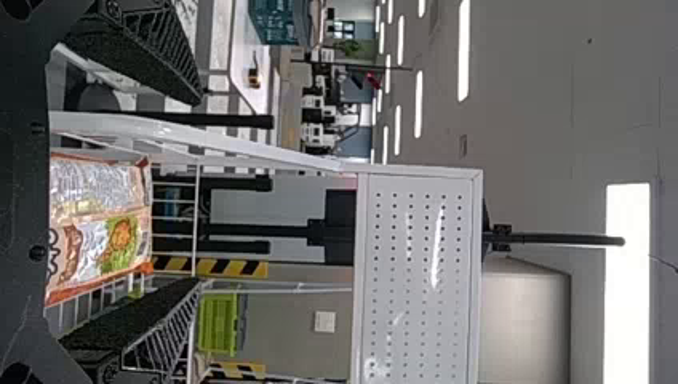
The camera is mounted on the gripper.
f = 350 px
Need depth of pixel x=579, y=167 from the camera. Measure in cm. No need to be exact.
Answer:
around 221 centimeters
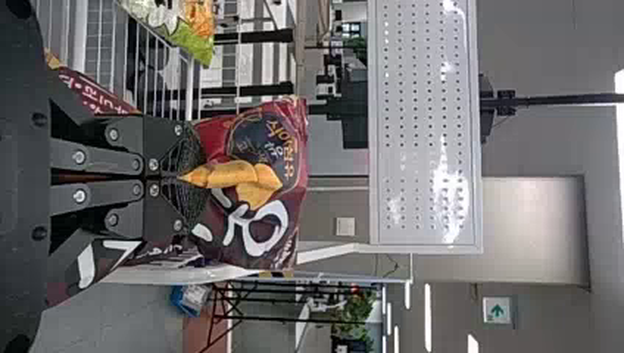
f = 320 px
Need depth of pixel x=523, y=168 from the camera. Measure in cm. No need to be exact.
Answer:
around 270 centimeters
